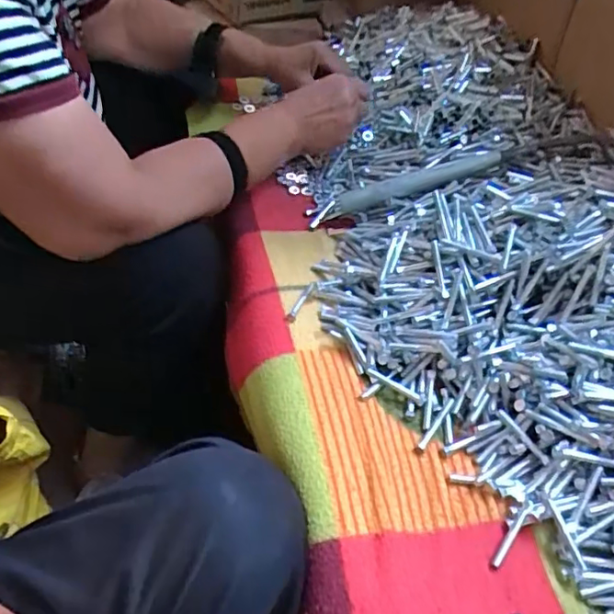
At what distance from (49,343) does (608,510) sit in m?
0.618

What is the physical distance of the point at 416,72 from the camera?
761mm

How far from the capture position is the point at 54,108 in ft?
1.542

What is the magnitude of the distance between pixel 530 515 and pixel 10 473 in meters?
0.556

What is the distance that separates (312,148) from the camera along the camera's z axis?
2.328 ft

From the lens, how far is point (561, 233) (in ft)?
1.744

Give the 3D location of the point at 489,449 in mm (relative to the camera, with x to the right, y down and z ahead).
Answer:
(154, 120, 479)

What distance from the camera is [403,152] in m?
0.699

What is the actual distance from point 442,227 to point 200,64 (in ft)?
1.458

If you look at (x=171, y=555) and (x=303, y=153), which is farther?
(x=303, y=153)

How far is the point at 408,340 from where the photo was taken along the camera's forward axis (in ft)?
1.726

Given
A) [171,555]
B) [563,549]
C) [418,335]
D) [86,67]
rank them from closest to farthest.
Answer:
[171,555] → [563,549] → [418,335] → [86,67]

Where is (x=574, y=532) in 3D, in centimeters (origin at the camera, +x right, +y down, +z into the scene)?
(19.9, 16.8, 42.3)

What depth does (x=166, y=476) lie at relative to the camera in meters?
0.383

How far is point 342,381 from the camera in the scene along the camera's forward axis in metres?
0.514

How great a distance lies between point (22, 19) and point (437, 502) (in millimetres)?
513

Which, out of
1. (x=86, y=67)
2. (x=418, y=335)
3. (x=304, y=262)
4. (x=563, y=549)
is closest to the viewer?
(x=563, y=549)

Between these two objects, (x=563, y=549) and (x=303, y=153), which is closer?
(x=563, y=549)

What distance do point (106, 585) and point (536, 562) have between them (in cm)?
30.4

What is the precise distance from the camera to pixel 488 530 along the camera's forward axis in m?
0.439

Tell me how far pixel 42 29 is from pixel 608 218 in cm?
53.5

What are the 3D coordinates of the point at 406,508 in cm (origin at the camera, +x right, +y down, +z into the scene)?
(7.7, 15.6, 43.9)

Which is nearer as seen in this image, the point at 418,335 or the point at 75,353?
the point at 418,335
